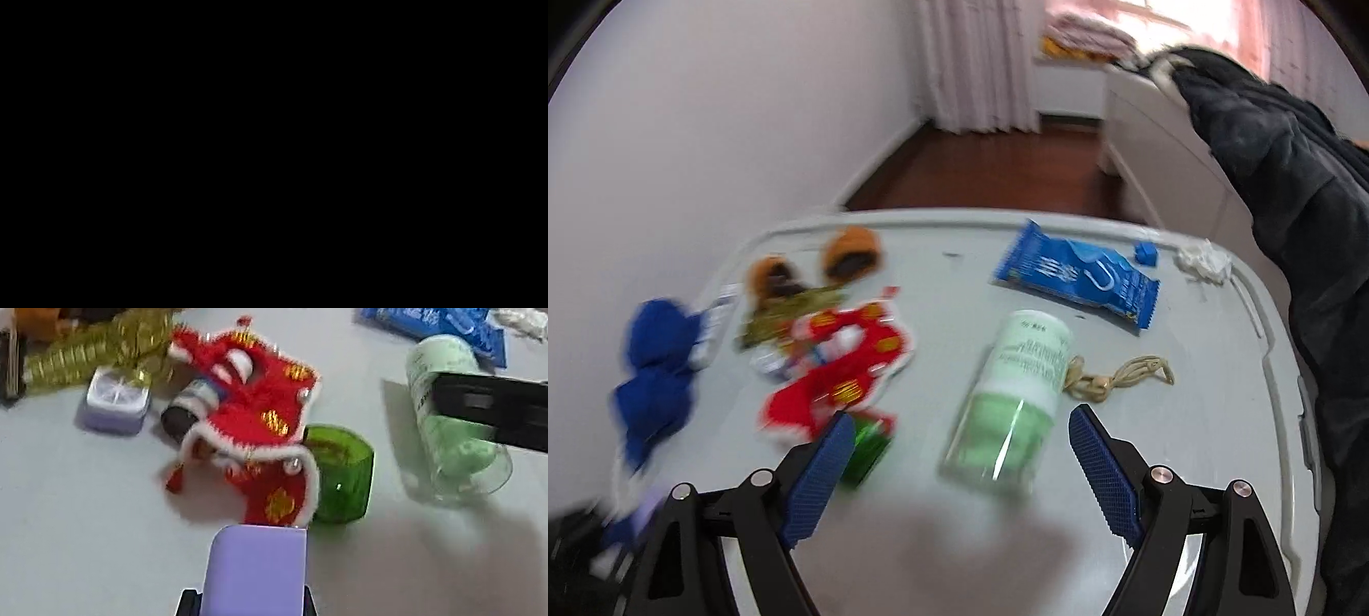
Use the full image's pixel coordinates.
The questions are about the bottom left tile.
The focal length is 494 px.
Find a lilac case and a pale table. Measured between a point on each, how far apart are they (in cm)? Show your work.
Lilac case: at (116, 400), depth ≈ 23.3 cm
Pale table: at (53, 575), depth ≈ 18.7 cm
Offset in the image plane ≈ 8.0 cm
Depth offset = 23.3 − 18.7 = 4.6 cm
Distance = √(offset in the image plane² + depth offset²) = √(8.0² + 4.6²) = 9.2 cm
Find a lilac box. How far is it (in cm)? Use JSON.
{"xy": [255, 599], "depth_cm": 10.5}
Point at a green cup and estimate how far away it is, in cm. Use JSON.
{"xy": [341, 476], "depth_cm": 22.1}
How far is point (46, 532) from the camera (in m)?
0.198
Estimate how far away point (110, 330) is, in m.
0.254
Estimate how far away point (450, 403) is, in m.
0.179
